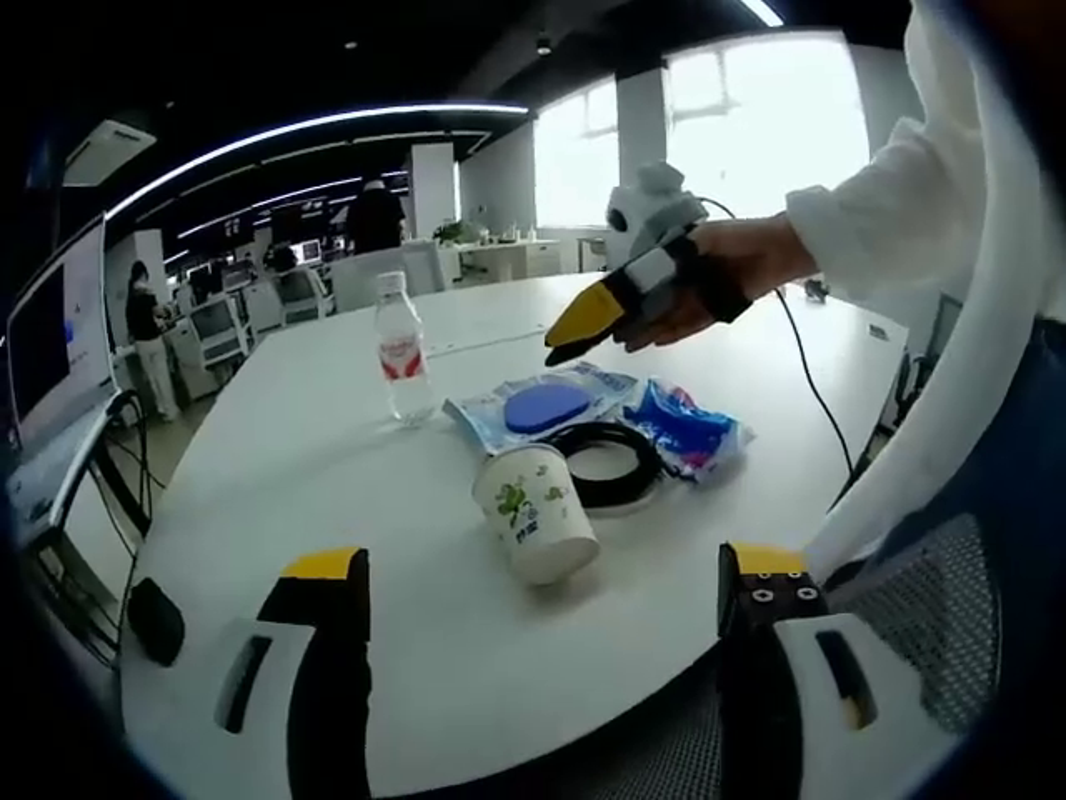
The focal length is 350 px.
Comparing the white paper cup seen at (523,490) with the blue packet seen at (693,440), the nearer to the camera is the white paper cup.
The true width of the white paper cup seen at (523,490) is 57 millimeters.
